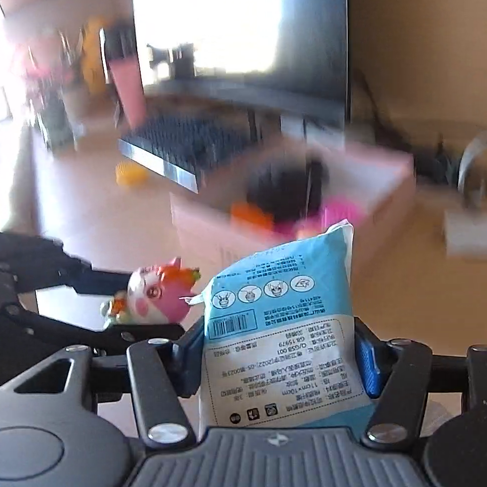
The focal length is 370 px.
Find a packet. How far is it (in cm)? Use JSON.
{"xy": [278, 324], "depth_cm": 11.9}
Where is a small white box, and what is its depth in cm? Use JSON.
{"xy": [478, 234], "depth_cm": 35.4}
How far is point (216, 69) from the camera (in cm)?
64.2
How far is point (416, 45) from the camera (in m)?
0.447
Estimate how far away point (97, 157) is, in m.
0.767
